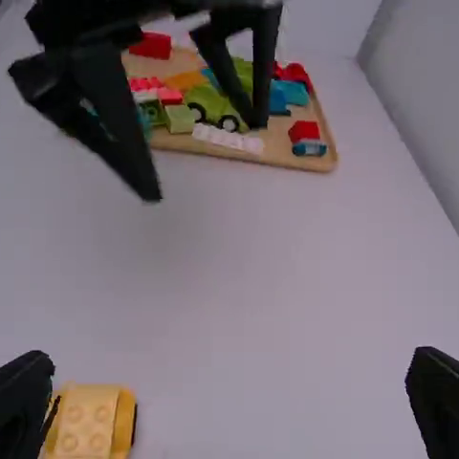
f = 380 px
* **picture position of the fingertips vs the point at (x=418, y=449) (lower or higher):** Higher
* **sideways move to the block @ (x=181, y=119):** Left 6.5 centimetres
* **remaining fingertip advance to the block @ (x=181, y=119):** 42.6 centimetres
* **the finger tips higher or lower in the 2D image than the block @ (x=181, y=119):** Lower
